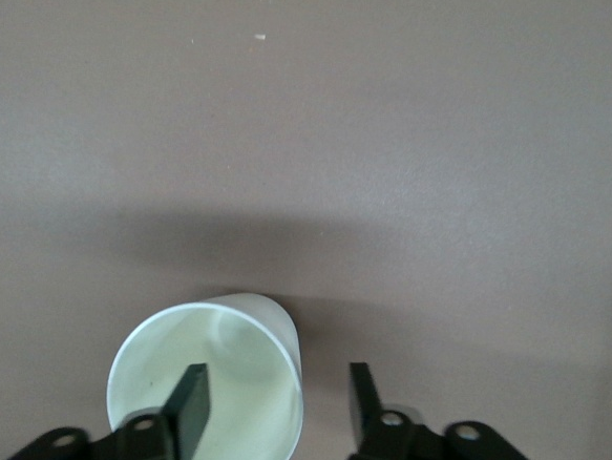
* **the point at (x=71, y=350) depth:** 24.0 cm
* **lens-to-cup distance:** 22.6 cm
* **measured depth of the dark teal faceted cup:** Can't see any dark teal faceted cup
